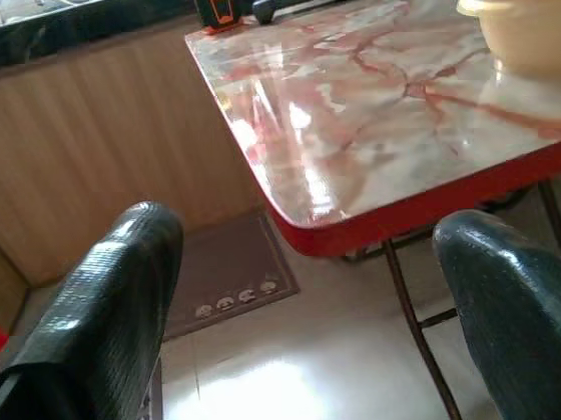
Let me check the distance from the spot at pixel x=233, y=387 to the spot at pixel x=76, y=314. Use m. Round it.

Approx. 0.98 m

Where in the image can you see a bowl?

x=537, y=17

